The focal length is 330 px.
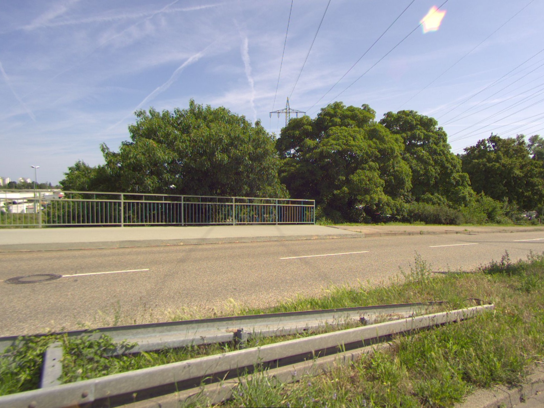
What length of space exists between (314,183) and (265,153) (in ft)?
55.2

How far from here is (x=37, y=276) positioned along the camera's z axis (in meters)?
6.19

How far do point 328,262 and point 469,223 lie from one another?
2615 cm

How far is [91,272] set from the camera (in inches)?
262

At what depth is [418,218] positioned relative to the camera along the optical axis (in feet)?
85.5

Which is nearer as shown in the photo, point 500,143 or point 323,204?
point 323,204

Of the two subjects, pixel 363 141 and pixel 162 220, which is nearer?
pixel 162 220

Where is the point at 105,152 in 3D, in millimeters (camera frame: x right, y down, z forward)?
(-7141, -2138, 14306)

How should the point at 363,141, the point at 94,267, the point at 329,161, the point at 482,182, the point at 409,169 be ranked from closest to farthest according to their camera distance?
the point at 94,267 < the point at 329,161 < the point at 363,141 < the point at 409,169 < the point at 482,182

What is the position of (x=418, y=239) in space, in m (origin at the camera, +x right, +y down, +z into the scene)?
(6.51, 1.52, 14.91)

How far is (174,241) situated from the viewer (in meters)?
10.4

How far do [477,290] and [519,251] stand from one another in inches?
308

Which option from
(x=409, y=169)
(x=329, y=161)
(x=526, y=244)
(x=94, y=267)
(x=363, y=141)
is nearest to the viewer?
(x=94, y=267)

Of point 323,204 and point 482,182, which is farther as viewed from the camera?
point 482,182

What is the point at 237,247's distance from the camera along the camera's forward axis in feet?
35.6

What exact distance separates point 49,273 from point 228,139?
8760 mm

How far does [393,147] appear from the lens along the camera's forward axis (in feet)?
84.8

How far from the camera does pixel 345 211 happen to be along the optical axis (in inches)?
1051

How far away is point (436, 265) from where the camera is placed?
799 cm

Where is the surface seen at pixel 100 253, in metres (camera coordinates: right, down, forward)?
(-4.75, 1.30, 9.20)

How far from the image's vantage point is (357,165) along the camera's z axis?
2471 centimetres

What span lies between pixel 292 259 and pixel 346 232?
7.51m

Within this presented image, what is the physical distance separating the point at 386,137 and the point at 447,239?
12.2 m
